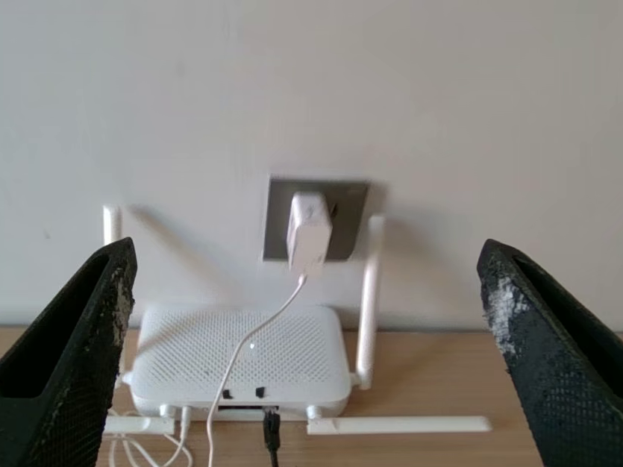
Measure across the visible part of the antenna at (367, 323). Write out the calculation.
Real size: about 16.9 cm
Edges: (362, 389), (377, 214)
Size in pixels = sqrt((377 - 362)^2 + (389 - 214)^2) = 176 px
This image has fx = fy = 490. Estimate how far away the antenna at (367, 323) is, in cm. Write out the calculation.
Depth = focal length * real size / size in pixels = 490 * 16.9 / 176 = 47.1 cm
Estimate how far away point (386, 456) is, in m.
0.434
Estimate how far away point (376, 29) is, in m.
0.357
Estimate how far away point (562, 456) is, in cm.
8.9
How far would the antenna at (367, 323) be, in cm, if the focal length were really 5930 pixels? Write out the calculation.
Depth = focal length * real size / size in pixels = 5930 * 16.9 / 176 = 569.4 cm
